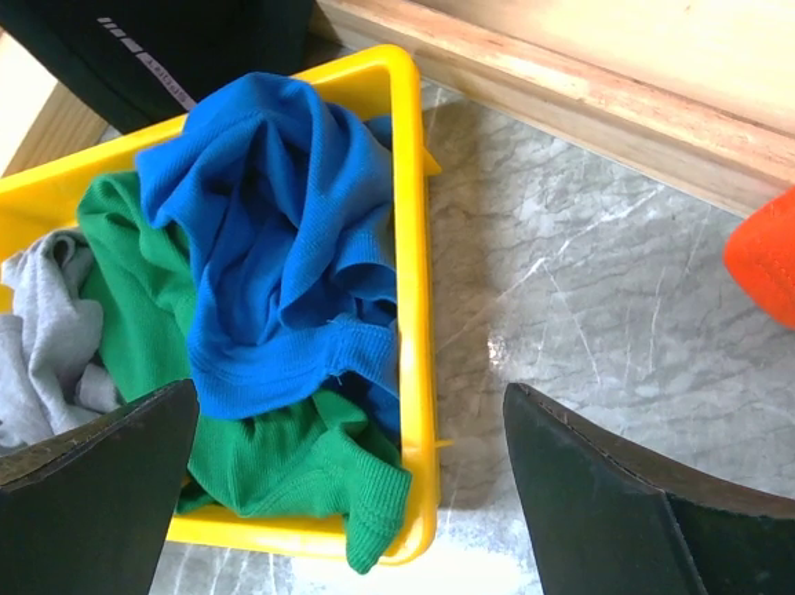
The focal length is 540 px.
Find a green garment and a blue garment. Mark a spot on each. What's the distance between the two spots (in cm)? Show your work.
Green garment: at (310, 457), depth ≈ 25.6 cm
Blue garment: at (274, 179), depth ≈ 26.7 cm
Difference across the image ≈ 13.6 cm
Depth difference = 26.7 − 25.6 = 1.1 cm
Straight-line distance = √(difference across the image² + depth difference²) = √(13.6² + 1.1²) = 13.6 cm
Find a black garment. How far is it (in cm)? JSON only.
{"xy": [139, 61], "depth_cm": 30.3}
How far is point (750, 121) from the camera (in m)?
0.202
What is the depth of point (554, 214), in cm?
28.1
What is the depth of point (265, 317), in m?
0.280
